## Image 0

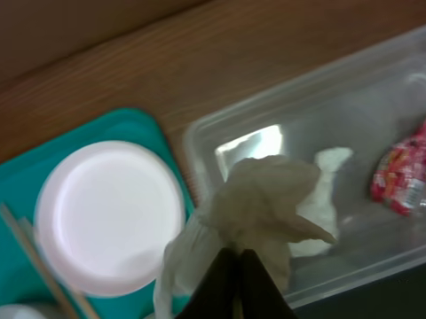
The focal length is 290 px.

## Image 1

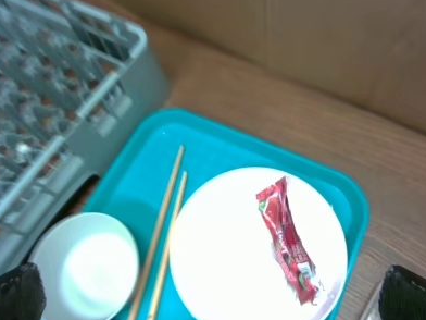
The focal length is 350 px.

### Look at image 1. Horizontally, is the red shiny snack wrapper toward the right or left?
right

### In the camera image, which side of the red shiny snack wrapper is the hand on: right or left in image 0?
left

